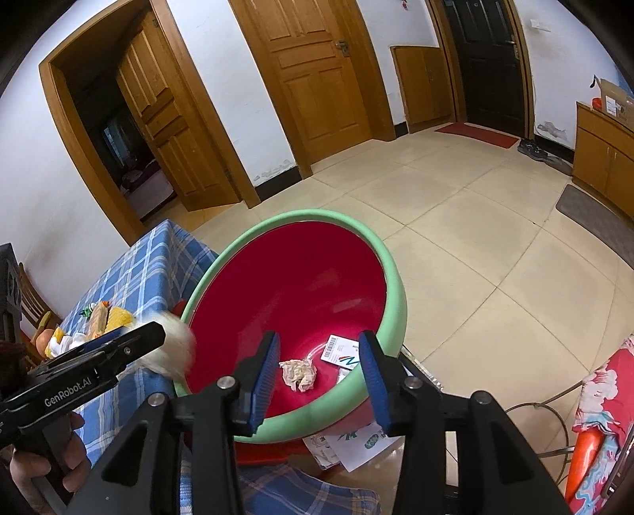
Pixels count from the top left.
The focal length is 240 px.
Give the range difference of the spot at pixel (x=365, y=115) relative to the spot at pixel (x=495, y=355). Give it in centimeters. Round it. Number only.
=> 130
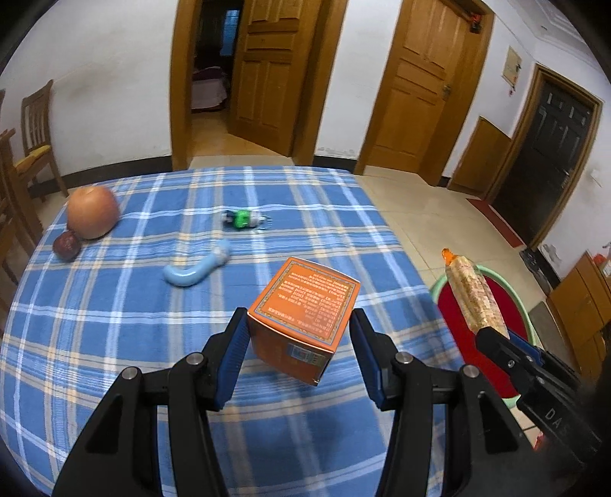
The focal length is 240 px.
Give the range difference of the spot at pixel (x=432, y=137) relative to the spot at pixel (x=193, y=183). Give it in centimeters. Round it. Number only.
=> 152
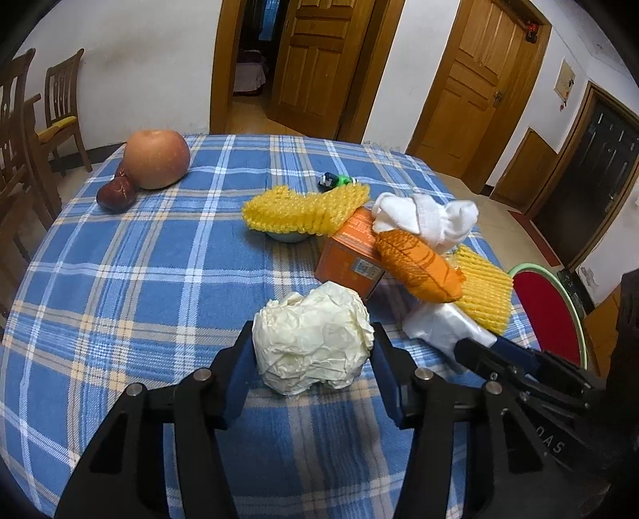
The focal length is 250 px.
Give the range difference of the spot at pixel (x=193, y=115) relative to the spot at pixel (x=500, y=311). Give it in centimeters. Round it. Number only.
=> 99
